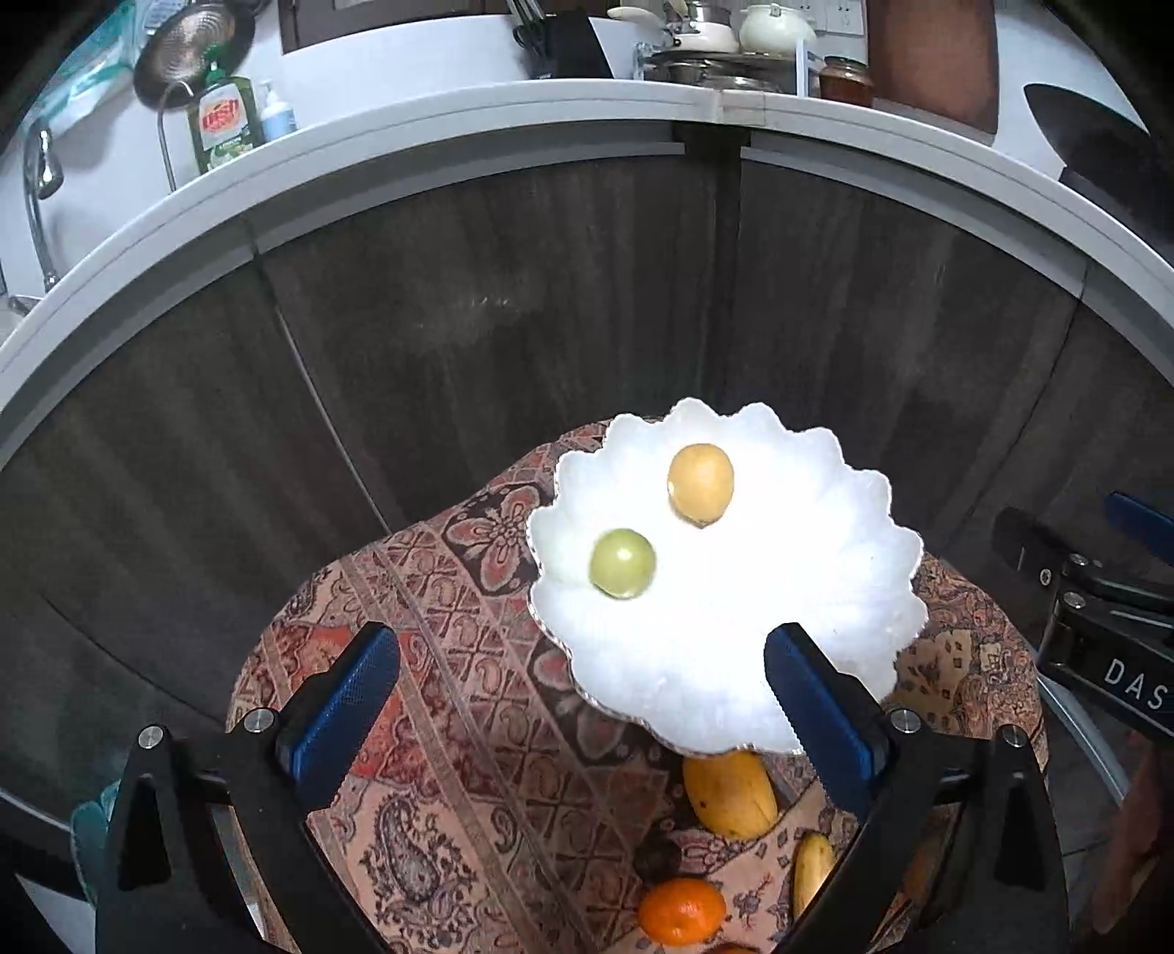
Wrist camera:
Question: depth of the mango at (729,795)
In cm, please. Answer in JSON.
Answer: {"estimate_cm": 20.7}

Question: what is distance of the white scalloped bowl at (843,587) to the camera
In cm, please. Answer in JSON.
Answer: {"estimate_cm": 30.5}

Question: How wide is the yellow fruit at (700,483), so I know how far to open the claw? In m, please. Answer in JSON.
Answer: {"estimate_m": 0.053}

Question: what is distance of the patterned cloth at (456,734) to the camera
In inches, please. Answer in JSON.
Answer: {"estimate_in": 10.6}

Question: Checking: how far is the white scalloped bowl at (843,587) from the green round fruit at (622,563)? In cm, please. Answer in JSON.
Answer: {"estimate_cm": 17.9}

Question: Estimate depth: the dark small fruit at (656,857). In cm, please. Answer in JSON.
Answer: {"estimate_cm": 19.4}

